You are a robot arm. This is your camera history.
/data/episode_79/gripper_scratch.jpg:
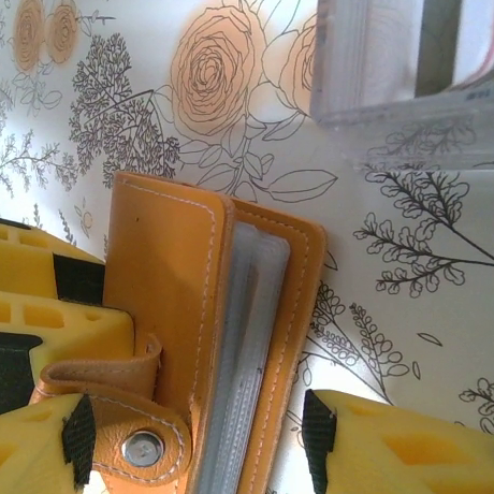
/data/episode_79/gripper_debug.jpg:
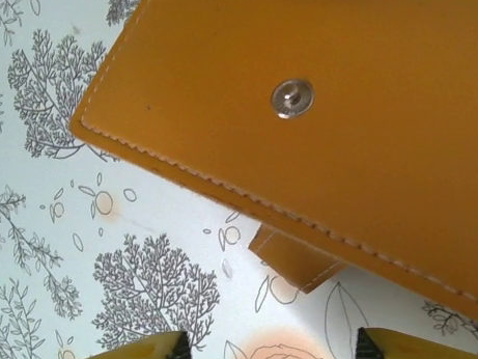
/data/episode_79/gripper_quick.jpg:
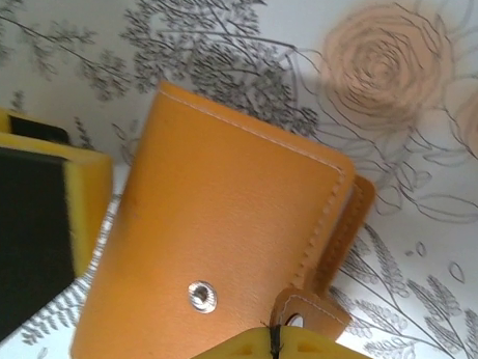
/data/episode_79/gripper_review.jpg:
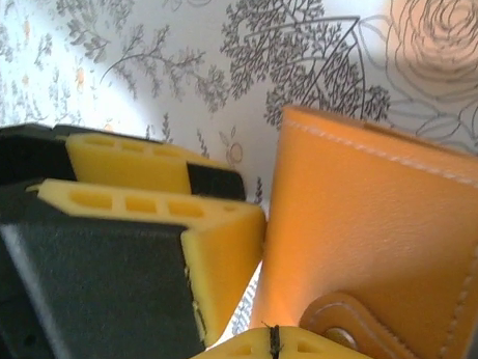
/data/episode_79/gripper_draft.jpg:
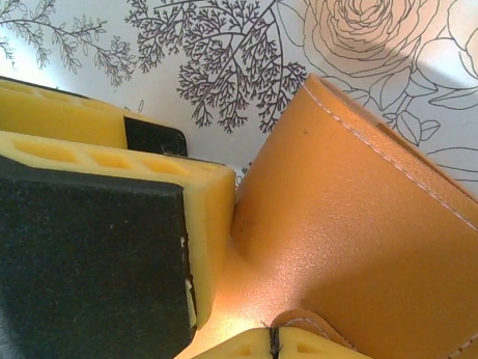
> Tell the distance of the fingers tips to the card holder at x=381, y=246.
3.5cm
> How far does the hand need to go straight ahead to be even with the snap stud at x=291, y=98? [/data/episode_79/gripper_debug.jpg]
1.4cm
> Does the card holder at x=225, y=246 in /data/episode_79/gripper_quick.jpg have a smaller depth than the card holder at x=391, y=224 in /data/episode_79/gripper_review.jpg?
no
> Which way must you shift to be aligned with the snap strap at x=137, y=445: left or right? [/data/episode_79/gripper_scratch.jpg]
left
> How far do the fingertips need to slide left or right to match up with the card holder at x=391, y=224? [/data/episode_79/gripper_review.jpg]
right by 2.3cm
